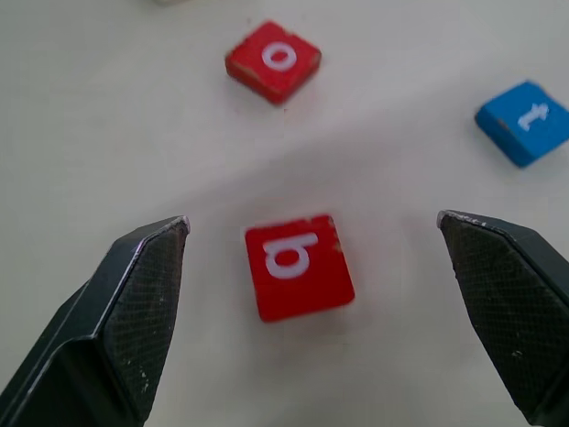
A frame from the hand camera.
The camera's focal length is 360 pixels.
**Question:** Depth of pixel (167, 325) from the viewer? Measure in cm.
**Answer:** 8.3

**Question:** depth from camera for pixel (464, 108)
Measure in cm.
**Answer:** 15.8

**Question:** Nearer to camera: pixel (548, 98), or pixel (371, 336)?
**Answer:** pixel (371, 336)

